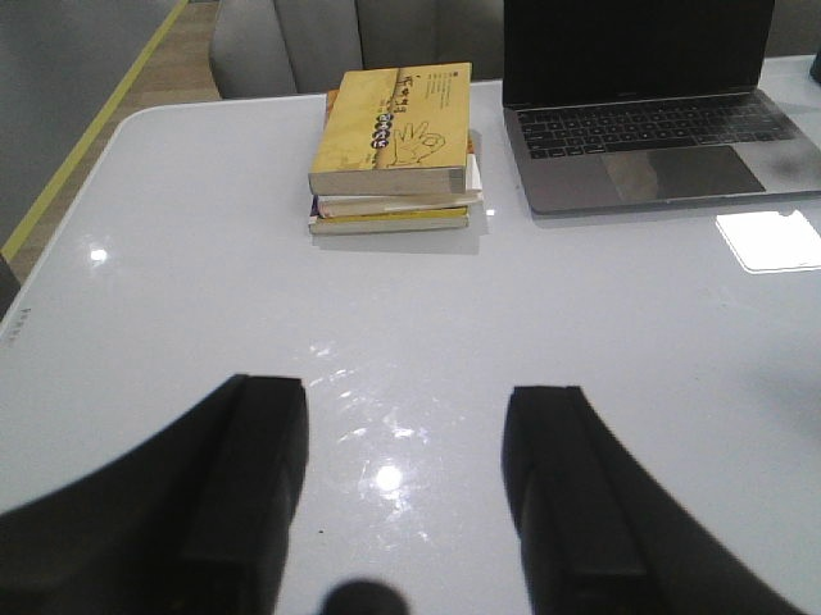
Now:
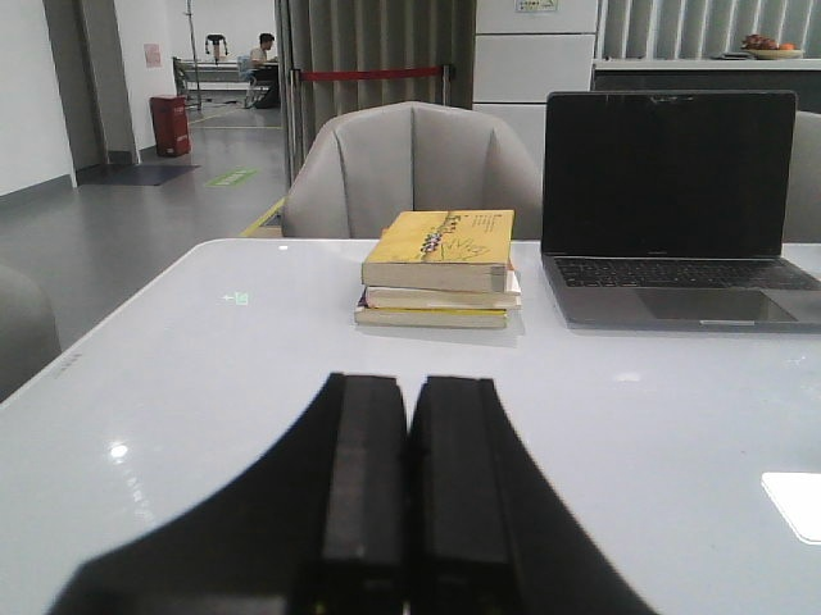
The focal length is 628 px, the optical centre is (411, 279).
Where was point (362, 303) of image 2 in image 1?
[315, 211]
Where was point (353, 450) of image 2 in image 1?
on the gripper
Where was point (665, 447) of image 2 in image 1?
[624, 379]
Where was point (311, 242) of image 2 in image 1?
[248, 106]
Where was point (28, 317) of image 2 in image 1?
out of view
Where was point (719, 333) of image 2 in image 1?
[684, 212]
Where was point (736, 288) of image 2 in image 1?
[707, 144]
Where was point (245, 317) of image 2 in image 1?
[193, 235]
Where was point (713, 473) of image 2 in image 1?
[668, 407]
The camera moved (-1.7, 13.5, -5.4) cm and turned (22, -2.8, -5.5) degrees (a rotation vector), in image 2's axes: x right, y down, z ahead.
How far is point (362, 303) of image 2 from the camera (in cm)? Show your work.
Match in image 1: (315, 211)
Lens distortion: small
With the camera's turn undone = (315, 211) rotated by (-22, 2.8, 5.5) degrees = (339, 448)
Shift in y = 448 - 303 = 145 px
Pixels from centre = 448 - 279 = 169 px
Depth = (focal length * move down - pixels from centre * move ahead) / shift = (628 * 13.5 - 169 * (-5.4)) / 145 = (8478 - (-912.6)) / 145 = 9390.6 / 145 = 64.8 cm
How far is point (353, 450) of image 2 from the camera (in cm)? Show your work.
Match in image 1: it moves with the camera, so can't triangulate
Depth by eye ≈ 9.2 cm
